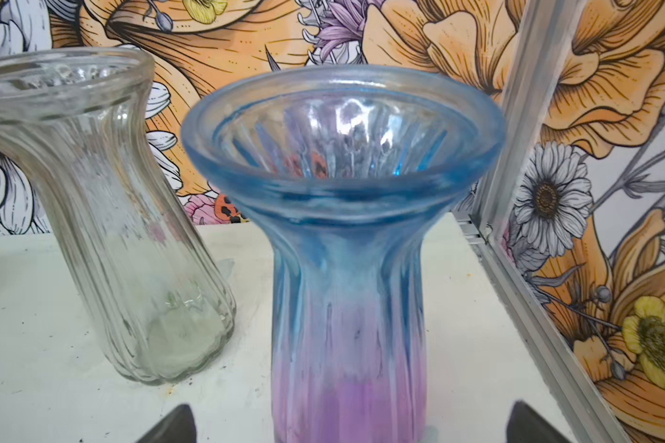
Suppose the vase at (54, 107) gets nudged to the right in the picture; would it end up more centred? Yes.
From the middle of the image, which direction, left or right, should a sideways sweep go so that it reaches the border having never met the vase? Right.
